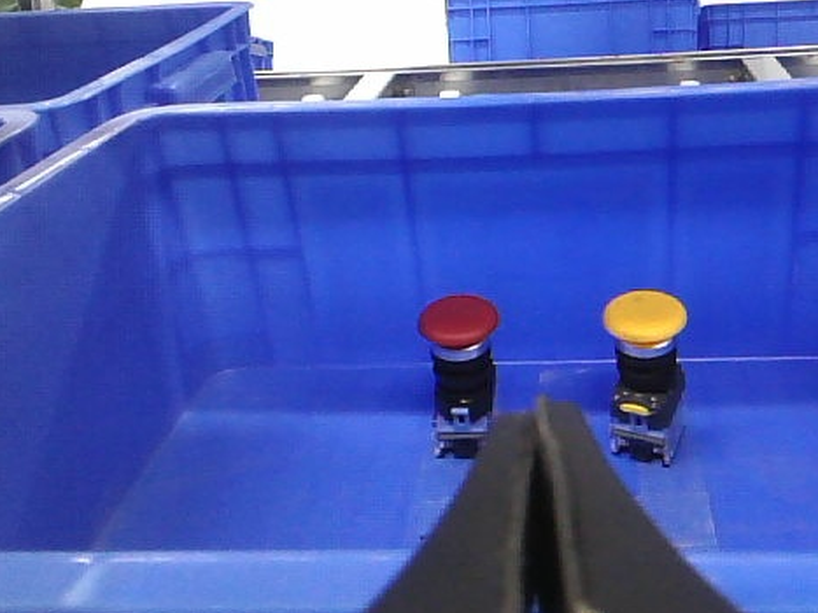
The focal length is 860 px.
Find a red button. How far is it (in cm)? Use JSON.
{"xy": [458, 323], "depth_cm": 40.7}
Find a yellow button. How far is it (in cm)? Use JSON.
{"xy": [645, 314], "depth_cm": 39.8}
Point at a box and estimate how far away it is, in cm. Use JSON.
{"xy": [543, 98], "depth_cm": 43.8}
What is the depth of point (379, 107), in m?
0.442
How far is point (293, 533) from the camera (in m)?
0.395
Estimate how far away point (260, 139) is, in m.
0.453
